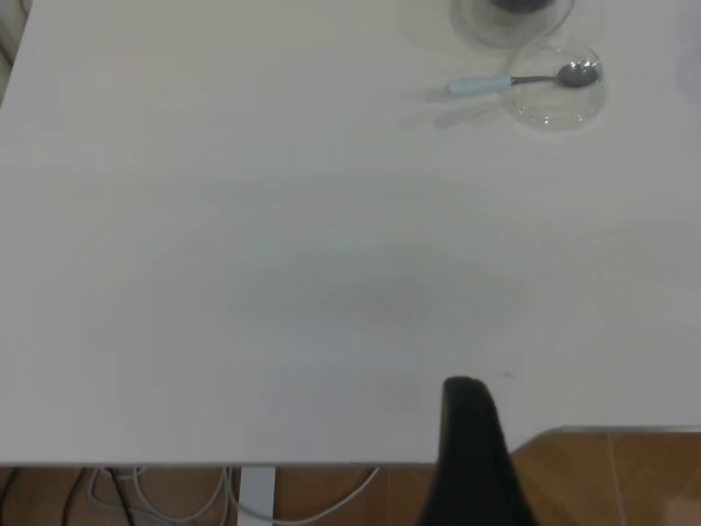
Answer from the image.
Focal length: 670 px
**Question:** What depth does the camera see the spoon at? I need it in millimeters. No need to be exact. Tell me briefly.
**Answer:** The z-distance from the camera to the spoon is 579 mm.

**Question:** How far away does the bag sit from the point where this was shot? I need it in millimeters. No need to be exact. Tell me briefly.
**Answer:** I can't spot any bag.

